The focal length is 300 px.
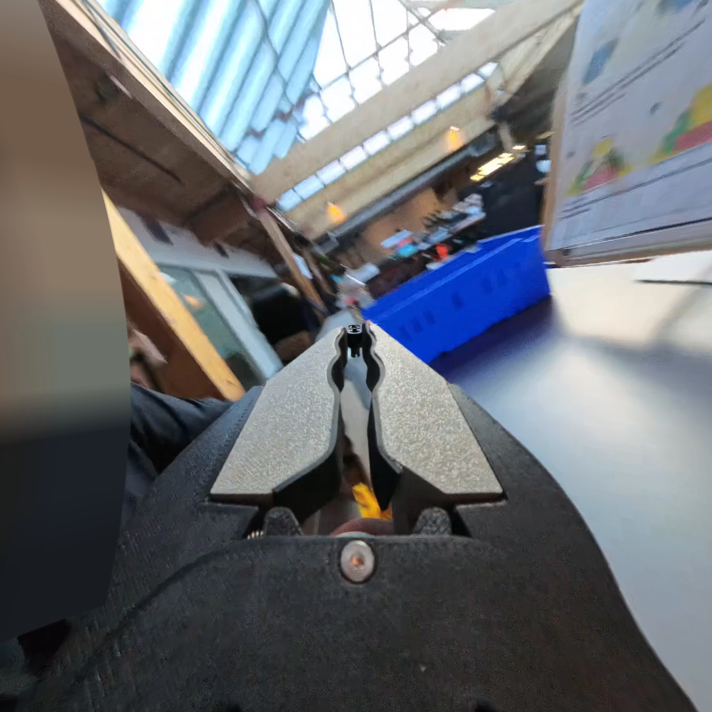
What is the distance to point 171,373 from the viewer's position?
1.062 metres

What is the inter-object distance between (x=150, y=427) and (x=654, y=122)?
0.622m

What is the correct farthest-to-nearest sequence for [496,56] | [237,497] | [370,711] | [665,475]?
[496,56], [665,475], [237,497], [370,711]

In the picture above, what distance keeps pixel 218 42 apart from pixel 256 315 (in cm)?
534.2

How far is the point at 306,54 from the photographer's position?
4.506 m

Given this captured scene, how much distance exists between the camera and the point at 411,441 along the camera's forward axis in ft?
0.250

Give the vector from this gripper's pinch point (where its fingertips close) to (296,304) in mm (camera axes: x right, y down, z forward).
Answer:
(-52, -31, 109)

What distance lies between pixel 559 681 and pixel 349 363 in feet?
0.849

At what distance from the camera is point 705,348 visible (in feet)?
0.707

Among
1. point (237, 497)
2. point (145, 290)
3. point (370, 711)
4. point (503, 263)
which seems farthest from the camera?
point (145, 290)

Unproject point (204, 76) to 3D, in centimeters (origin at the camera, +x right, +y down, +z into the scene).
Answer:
(-195.1, -360.3, 384.7)

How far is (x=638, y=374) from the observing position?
22.6cm

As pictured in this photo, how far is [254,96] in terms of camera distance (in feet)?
14.727

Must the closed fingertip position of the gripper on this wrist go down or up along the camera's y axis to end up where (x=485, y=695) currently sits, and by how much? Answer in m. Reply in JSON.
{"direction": "down", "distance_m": 0.057}

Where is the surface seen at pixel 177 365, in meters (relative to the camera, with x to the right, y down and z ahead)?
(-0.631, 0.032, 1.058)

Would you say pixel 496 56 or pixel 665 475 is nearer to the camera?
pixel 665 475

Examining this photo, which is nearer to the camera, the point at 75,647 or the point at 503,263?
the point at 75,647

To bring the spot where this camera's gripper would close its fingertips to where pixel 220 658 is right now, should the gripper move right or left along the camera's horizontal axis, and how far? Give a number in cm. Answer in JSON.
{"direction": "left", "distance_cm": 1.8}

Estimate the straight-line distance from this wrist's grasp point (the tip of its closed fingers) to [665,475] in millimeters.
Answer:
181

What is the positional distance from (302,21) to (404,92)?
1641 mm

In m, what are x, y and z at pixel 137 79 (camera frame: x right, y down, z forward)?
(-1.840, -2.327, 2.510)

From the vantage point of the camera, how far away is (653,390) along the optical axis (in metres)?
0.207

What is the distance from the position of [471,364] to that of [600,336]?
13.1 cm

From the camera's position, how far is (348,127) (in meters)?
4.675

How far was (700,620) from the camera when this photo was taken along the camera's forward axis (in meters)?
0.111

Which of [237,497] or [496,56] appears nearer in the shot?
[237,497]

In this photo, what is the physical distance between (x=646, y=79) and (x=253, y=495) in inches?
17.09
